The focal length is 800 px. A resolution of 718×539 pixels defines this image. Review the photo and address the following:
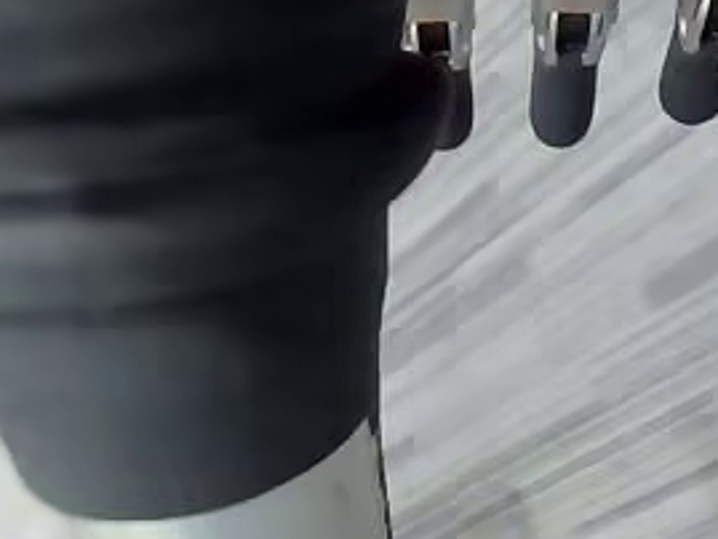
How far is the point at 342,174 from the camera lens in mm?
57

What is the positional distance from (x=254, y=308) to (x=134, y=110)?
0.016m

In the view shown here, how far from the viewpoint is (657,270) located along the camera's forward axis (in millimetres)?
687

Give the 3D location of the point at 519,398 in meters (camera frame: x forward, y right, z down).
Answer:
(0.794, 0.157, 0.127)

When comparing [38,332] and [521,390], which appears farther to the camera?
[521,390]

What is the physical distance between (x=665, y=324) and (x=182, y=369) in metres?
0.676

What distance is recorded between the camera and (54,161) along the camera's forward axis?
5.2 cm

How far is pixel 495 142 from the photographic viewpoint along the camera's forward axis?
2.818 ft

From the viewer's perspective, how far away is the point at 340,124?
2.21 inches

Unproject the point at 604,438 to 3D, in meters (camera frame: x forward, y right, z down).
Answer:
(0.711, 0.219, 0.152)

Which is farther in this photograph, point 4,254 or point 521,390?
point 521,390

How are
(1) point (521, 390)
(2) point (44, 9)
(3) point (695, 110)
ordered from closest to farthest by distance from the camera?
(2) point (44, 9) < (3) point (695, 110) < (1) point (521, 390)

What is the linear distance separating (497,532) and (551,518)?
0.071 m

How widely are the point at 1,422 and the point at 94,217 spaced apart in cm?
2.1

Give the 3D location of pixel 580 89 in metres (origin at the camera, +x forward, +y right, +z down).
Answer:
(0.176, 0.049, -0.040)

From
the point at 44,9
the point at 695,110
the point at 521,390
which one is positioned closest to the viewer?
the point at 44,9

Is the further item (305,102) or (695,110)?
(695,110)

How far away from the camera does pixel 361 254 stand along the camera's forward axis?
63mm

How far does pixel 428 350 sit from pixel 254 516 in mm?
845

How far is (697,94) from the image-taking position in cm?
17.1

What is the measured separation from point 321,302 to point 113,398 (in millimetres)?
16

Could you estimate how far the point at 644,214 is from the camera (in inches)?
27.73

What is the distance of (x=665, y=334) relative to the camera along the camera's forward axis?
674 millimetres
